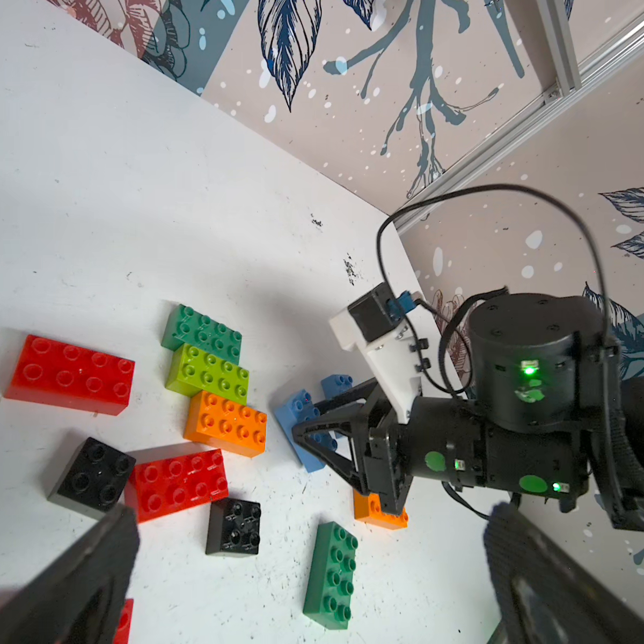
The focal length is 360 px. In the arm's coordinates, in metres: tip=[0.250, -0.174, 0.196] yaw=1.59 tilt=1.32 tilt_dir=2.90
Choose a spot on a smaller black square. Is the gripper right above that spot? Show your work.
Smaller black square: pixel (235, 515)
Where the gripper would land: (70, 596)
Offset right in the picture ≈ 0.079 m
Offset up in the picture ≈ 0.047 m
Picture right, in the arm's axes = (cos(yaw), sin(yaw)) = (cos(1.59), sin(1.59)) = (-0.019, 1.000)
Picture up, in the arm's axes = (-sin(yaw), cos(yaw)) = (-1.000, -0.019)
Move = offset right × picture right + offset up × picture up = 0.079 × (-0.019, 1.000) + 0.047 × (-1.000, -0.019) = (-0.049, 0.078) m
Target = tip + move = (0.250, -0.174) + (-0.049, 0.078) = (0.201, -0.096) m
Length of the move = √((-0.049)² + 0.078²) = 0.092 m
Lined up (within 0.02 m)? 0.092 ≥ 0.02, so no
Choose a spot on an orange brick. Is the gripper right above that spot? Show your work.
Orange brick: pixel (228, 425)
Where the gripper would land: (70, 596)
Offset right in the picture ≈ 0.064 m
Offset up in the picture ≈ 0.105 m
Picture right, in the arm's axes = (cos(yaw), sin(yaw)) = (cos(1.59), sin(1.59)) = (-0.019, 1.000)
Picture up, in the arm's axes = (-sin(yaw), cos(yaw)) = (-1.000, -0.019)
Move = offset right × picture right + offset up × picture up = 0.064 × (-0.019, 1.000) + 0.105 × (-1.000, -0.019) = (-0.106, 0.062) m
Target = tip + move = (0.250, -0.174) + (-0.106, 0.062) = (0.144, -0.112) m
Length of the move = √((-0.106)² + 0.062²) = 0.123 m
Lined up (within 0.02 m)? 0.123 ≥ 0.02, so no
